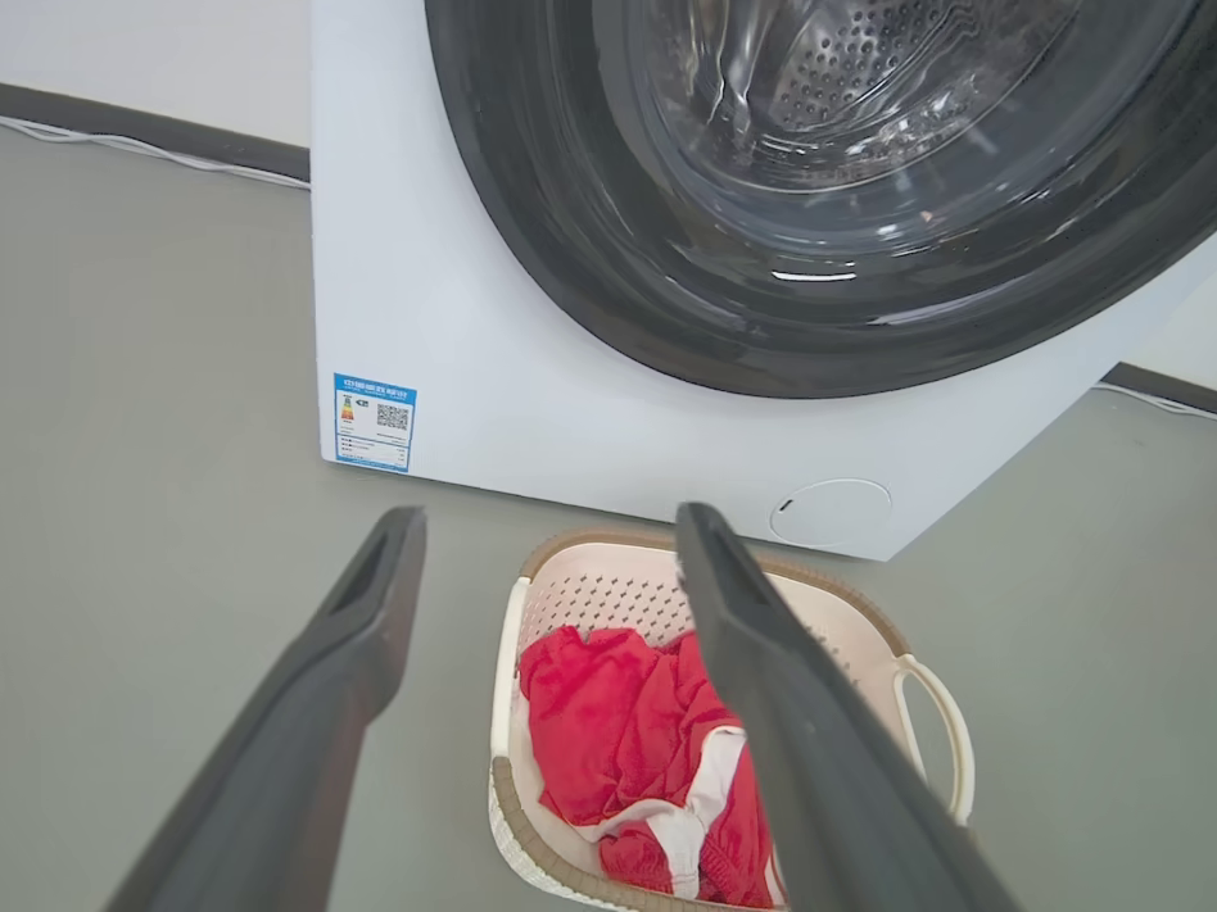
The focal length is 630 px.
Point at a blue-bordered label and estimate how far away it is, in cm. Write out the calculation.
Pixel: (371, 403)
Opposite edges: (335, 419), (412, 428)
Size in the image = sqrt((412 - 335)**2 + (428 - 419)**2) = 78 px
Real size ~ 7.7 cm
Depth = focal length * real size / size in the image = 630 * 7.7 / 78 = 62.2 cm
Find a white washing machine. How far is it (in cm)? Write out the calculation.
Pixel: (752, 240)
Opposite edges: (315, 273), (1208, 273)
Size in the image = 1208 - 315 = 893 px
Real size ~ 66.0 cm
Depth = focal length * real size / size in the image = 630 * 66.0 / 893 = 46.6 cm
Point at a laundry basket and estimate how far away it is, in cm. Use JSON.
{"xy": [598, 576], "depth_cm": 52.6}
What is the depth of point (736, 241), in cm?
43.7
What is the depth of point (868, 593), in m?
0.731
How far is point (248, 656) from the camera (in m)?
0.504
